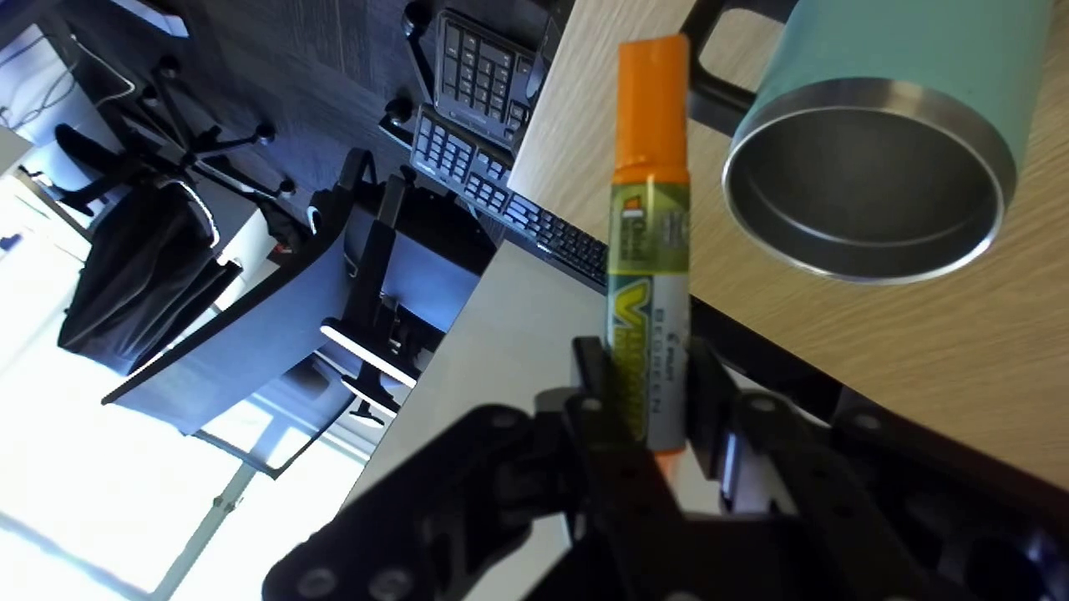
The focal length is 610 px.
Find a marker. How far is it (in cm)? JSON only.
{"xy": [647, 335], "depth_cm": 15.2}
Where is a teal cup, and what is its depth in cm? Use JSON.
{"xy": [878, 132], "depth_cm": 21.9}
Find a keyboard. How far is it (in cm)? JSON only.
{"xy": [484, 65], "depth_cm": 60.7}
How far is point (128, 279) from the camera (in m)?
2.042
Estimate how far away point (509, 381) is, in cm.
67.7
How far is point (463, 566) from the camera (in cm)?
10.5
